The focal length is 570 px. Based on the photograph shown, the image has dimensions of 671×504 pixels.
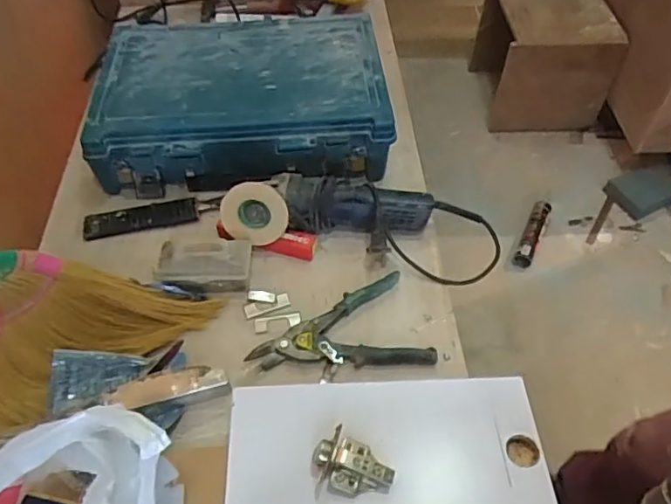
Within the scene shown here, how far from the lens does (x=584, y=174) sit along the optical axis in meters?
1.697

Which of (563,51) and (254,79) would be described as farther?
(563,51)

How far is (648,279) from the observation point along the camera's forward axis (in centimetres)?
147.9

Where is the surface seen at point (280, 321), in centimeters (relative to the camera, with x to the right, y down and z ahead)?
(-7.5, 9.3, 76.2)

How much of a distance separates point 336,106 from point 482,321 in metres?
0.762

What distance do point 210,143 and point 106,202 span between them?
20.5cm

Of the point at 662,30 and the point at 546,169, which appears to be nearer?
the point at 662,30

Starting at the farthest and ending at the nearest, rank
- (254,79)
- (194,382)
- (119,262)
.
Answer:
1. (254,79)
2. (119,262)
3. (194,382)

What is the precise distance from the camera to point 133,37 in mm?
997

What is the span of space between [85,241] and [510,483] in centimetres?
67.4

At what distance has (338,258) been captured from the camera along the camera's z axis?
839 mm

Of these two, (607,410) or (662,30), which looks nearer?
(607,410)

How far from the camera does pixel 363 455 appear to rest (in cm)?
60.0

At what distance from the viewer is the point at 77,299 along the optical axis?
691mm

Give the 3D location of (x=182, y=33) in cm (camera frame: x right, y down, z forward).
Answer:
(-26.9, -38.3, 98.9)

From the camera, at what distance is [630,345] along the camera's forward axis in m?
1.370

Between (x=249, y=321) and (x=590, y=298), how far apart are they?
3.372ft

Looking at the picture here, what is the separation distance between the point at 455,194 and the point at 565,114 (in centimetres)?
49.6

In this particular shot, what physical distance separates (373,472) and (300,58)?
0.670 metres

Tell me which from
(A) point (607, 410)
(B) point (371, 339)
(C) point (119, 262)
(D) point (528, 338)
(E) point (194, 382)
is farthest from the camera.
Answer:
(D) point (528, 338)

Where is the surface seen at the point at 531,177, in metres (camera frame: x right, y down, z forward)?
(0.577, -0.218, 1.688)

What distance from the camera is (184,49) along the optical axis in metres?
0.965

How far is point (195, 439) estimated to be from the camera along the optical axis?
0.661 metres
